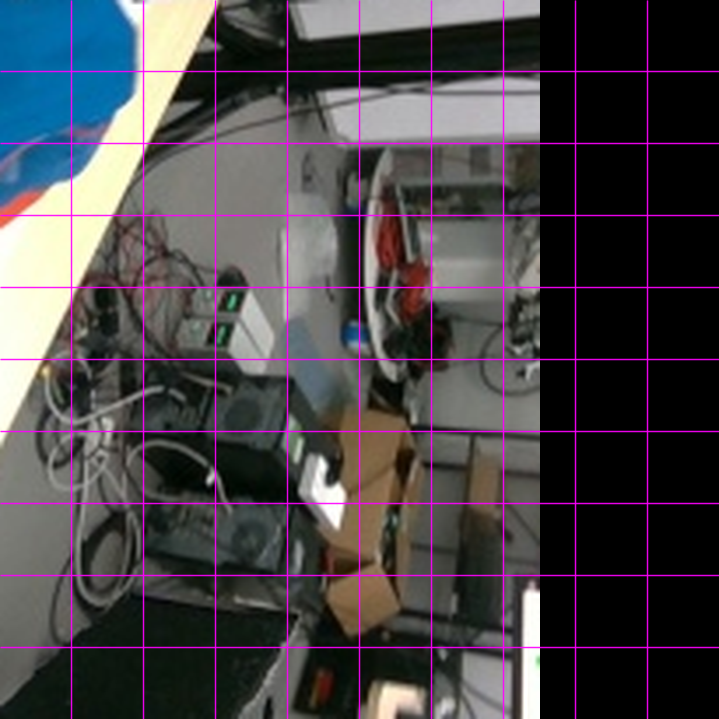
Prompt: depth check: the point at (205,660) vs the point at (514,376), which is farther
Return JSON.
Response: {"value": "point at (514,376)"}

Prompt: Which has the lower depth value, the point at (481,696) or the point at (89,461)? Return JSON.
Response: {"value": "point at (89,461)"}

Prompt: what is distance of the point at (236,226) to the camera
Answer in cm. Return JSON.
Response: {"value_cm": 216}

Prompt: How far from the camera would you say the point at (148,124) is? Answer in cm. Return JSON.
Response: {"value_cm": 57}

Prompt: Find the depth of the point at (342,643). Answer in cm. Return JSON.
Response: {"value_cm": 281}

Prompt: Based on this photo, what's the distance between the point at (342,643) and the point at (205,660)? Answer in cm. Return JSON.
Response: {"value_cm": 288}

